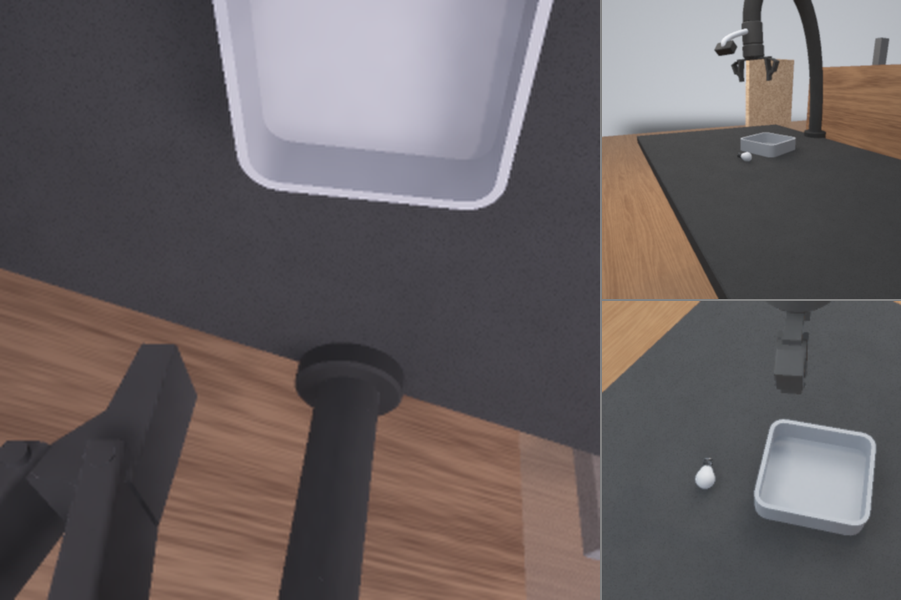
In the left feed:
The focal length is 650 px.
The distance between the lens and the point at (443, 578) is 70 centimetres.
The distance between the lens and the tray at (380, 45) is 31 centimetres.
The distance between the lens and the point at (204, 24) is 33 centimetres.
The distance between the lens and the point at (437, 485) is 77 centimetres.
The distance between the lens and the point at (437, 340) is 49 centimetres.
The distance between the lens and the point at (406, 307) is 47 centimetres.
